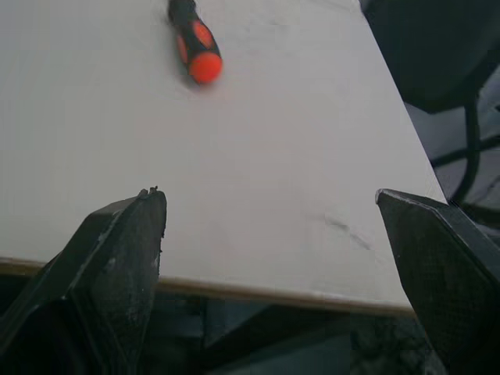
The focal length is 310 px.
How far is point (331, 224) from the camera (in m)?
0.18
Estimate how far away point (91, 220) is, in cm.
7.0
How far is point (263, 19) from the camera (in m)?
0.34
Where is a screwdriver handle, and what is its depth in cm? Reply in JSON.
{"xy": [194, 41], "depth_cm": 22.3}
